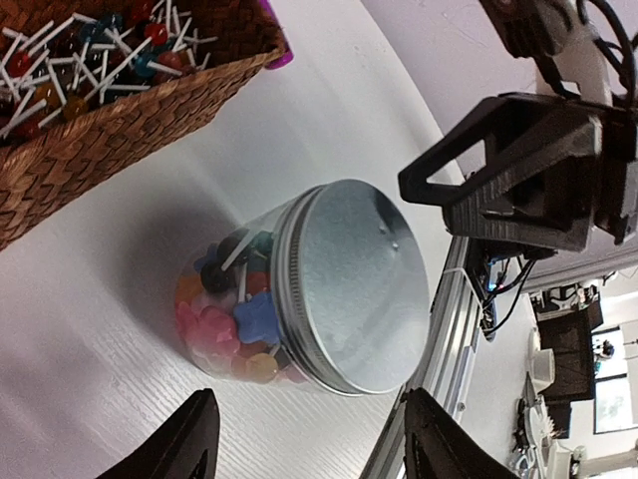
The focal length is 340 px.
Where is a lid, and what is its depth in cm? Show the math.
Position in the image: (351, 288)
Edge pixels: (330, 184), (371, 393)
Apparent size = √((371 − 330)² + (393 − 184)²) = 213 px
True size ≈ 7.4 cm
Distance from the camera = focal length × true size / apparent size = 340 × 7.4 / 213 = 11.8 cm
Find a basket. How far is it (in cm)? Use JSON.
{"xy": [50, 170], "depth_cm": 8.6}
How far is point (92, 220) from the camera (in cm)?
14.3
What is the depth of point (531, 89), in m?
0.48
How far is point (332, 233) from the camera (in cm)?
11.2
